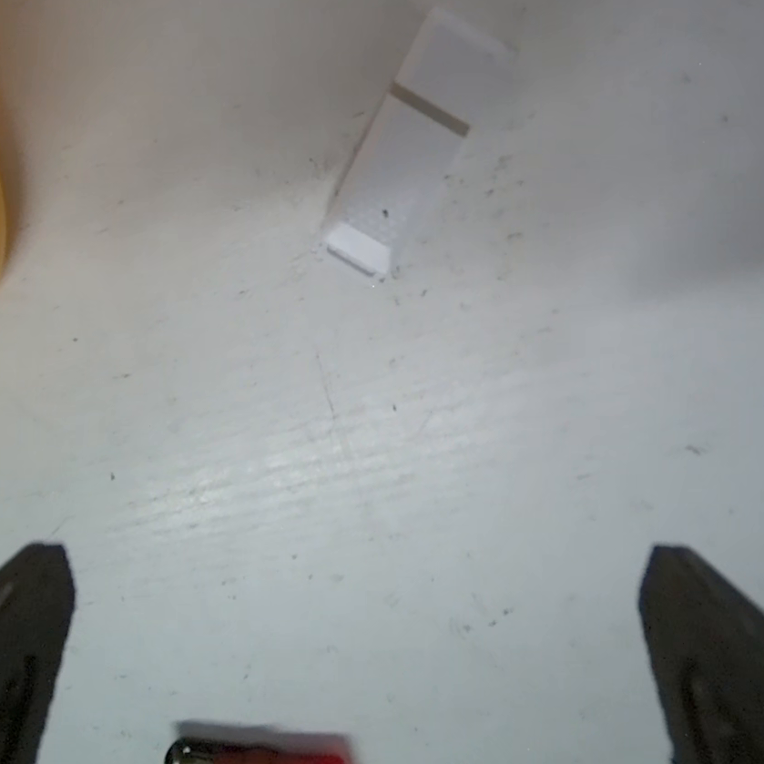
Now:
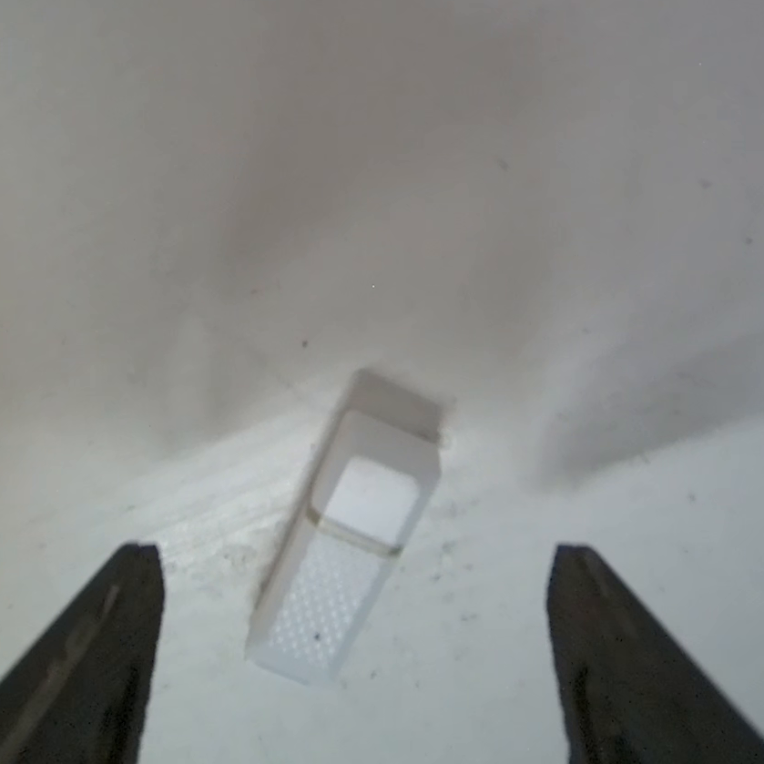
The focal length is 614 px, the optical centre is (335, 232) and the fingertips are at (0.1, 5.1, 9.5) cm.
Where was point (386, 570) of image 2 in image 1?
[452, 149]
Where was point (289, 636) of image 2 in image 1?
[360, 213]
